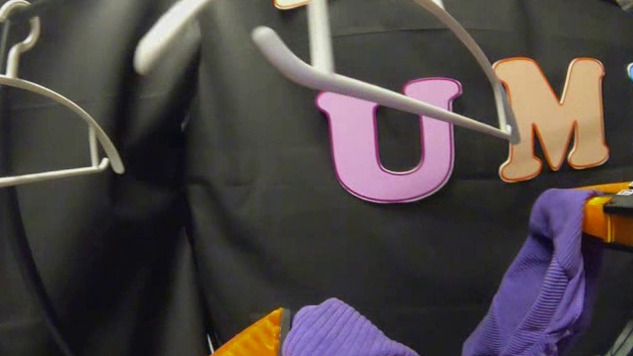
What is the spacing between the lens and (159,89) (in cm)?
61.7

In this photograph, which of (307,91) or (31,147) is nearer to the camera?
(31,147)

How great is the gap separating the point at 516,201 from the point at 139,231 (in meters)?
0.788

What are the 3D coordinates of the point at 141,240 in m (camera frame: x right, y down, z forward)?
(-0.351, 0.150, 0.579)

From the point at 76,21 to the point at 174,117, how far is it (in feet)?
1.112

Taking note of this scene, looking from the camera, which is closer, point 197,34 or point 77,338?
point 77,338

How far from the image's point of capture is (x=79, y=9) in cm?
41.5

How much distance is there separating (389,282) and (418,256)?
93mm

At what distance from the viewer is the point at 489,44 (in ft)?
1.934

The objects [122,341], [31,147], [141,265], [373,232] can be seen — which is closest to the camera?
[31,147]

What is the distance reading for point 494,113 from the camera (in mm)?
614

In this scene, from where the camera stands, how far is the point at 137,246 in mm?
567

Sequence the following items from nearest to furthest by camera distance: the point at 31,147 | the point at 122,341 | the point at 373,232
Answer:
the point at 31,147
the point at 122,341
the point at 373,232

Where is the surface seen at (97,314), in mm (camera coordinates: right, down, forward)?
(-382, 286, 434)

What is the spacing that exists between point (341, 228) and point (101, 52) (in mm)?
645

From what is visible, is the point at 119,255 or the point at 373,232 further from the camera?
the point at 373,232

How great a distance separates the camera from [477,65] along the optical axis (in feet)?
1.991

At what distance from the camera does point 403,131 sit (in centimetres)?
65.9

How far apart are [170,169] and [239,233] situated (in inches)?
9.24

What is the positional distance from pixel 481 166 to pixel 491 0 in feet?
1.464

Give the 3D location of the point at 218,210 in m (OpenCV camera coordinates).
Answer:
(-0.234, 0.091, 0.751)

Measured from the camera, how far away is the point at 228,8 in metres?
0.712

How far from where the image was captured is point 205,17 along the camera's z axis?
2.375 ft
